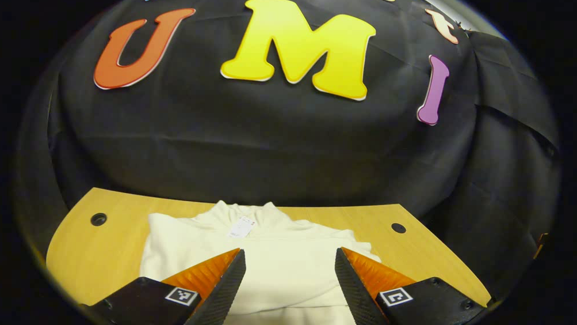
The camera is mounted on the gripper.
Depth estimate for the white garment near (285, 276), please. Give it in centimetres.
23.0 cm
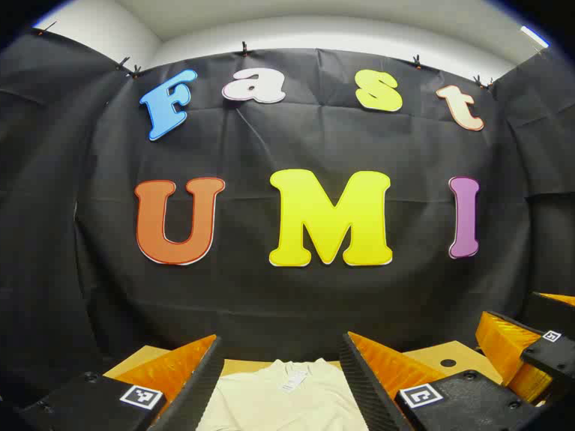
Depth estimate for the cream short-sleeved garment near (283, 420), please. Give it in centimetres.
26.9 cm
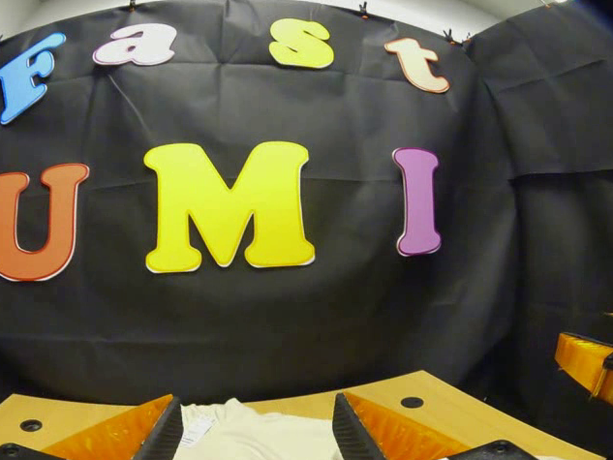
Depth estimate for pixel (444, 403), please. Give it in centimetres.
51.3 cm
